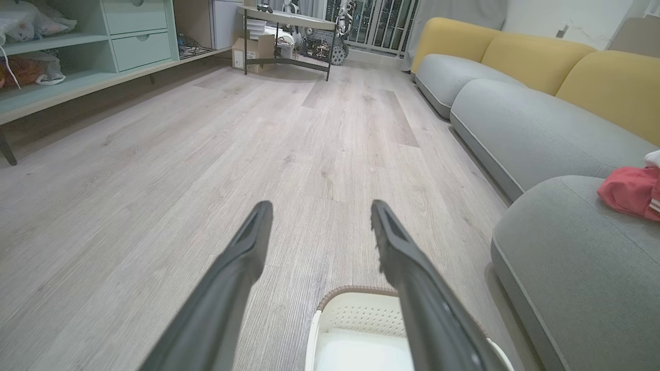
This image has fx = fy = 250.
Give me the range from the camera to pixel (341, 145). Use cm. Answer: approx. 128.9 centimeters
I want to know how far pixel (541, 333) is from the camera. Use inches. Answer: approx. 19.0 inches
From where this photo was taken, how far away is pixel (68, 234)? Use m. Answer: approx. 0.629 meters
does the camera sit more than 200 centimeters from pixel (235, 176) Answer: no
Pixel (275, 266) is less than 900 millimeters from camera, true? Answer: yes
